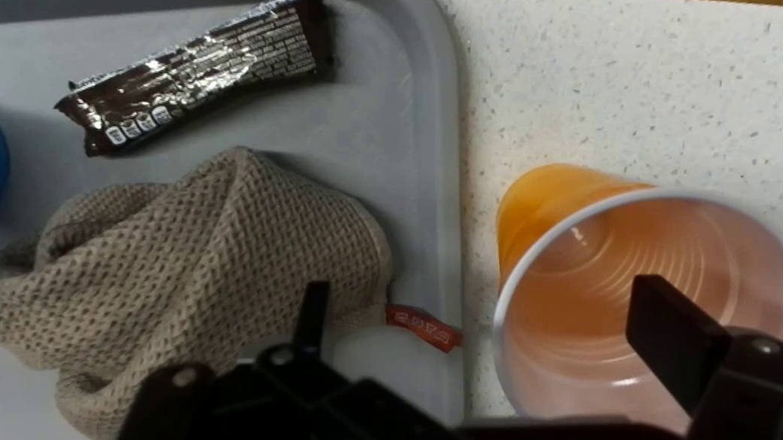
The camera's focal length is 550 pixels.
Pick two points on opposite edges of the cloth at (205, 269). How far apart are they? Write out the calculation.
True size: about 16.1 cm
Endpoints: (15, 356), (359, 200)
Apparent size = sqrt((359 - 15)^2 + (356 - 200)^2) = 378 px
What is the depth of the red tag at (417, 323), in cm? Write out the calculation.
True size: about 4.4 cm
Endpoints: (386, 308), (460, 344)
Apparent size = sqrt((460 - 386)^2 + (344 - 308)^2) = 82 px
Depth = focal length * true size / apparent size = 550 * 4.4 / 82 = 29.5 cm
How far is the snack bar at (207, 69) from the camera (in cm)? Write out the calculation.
True size: about 12.1 cm
Endpoints: (75, 122), (326, 23)
Apparent size = sqrt((326 - 75)^2 + (122 - 23)^2) = 270 px
Depth = focal length * true size / apparent size = 550 * 12.1 / 270 = 24.6 cm
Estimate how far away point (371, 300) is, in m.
0.28
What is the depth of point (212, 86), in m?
0.23
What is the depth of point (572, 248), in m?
0.27
